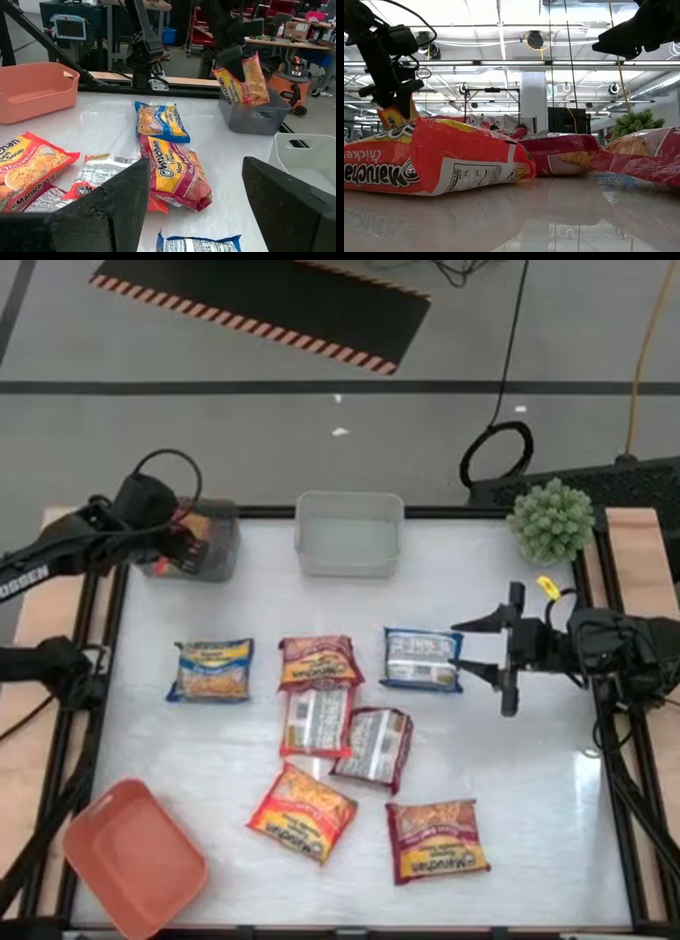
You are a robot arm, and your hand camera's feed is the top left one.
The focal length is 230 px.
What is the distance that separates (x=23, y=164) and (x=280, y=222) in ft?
1.23

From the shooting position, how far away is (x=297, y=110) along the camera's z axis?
8.618 ft

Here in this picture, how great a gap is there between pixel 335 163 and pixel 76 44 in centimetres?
276.9

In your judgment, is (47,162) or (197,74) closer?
(47,162)

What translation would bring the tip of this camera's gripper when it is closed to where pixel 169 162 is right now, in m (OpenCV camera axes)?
(-0.011, 0.036, 0.233)

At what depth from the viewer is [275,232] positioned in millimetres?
77

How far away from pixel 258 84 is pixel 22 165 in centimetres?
46.7

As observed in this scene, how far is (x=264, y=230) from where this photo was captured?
0.09m

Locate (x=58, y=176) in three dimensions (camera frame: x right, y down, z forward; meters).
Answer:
(-0.177, 0.083, 0.372)

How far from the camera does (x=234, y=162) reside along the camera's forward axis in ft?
1.49

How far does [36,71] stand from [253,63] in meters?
0.53

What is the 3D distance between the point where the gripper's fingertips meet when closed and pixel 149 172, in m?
0.02

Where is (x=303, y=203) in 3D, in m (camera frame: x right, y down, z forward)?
(0.038, 0.022, 0.063)

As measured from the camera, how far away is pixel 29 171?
13.10 inches

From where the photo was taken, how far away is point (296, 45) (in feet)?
9.71

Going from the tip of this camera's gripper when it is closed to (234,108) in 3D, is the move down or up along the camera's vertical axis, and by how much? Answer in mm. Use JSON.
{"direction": "up", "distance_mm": 60}

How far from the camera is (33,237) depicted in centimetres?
3.7

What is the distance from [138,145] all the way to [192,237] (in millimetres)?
235

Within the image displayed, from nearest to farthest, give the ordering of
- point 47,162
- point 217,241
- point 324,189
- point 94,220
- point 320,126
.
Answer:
point 94,220 → point 217,241 → point 47,162 → point 324,189 → point 320,126

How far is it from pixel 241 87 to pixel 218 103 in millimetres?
179

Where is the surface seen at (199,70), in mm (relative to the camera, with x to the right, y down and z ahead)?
(446, -775, 3160)

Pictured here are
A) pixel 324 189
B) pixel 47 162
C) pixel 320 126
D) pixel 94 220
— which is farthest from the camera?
pixel 320 126

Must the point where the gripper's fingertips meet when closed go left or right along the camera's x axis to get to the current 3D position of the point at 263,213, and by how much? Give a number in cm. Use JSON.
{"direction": "right", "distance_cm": 2.3}

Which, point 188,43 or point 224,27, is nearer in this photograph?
point 224,27

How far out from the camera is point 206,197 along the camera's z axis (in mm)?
336

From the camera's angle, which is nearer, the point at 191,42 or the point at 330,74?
the point at 330,74

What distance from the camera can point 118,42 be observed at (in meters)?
2.84
